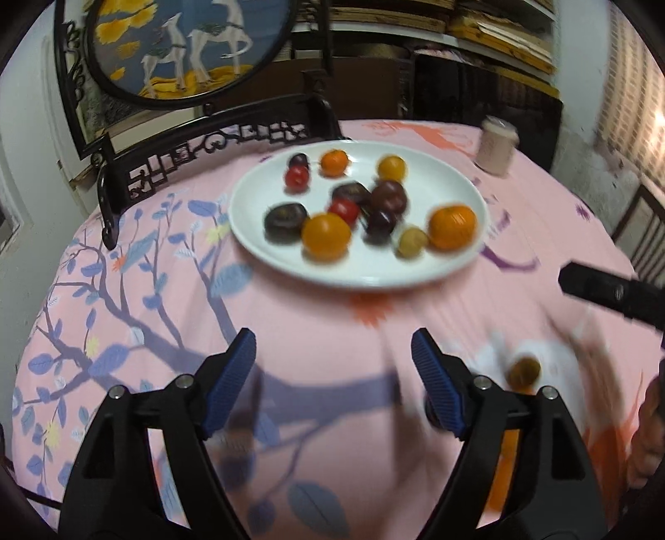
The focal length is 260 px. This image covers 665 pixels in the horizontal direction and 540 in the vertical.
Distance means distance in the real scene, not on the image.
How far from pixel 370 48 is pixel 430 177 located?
0.983m

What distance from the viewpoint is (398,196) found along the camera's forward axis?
0.709 feet

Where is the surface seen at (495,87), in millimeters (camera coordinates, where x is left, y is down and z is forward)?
(-1287, -1389, 1344)

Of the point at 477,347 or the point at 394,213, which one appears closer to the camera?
the point at 477,347

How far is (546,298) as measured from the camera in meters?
0.178

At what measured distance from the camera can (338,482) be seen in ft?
0.334

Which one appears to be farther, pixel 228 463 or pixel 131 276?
pixel 131 276

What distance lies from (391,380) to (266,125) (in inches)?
14.74

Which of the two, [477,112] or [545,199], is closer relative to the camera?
[545,199]

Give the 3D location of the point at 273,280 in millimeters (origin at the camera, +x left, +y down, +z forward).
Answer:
(46, 14, 199)

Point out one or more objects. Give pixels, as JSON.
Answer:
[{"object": "white plate", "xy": [266, 254]}]

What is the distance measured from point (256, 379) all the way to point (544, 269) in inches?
11.30

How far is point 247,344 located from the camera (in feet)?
0.350

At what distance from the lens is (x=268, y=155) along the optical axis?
37.0 cm

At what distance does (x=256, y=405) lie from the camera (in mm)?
133

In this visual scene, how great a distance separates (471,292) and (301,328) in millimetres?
140

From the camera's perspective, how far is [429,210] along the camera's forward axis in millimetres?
256

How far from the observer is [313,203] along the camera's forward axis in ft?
0.873
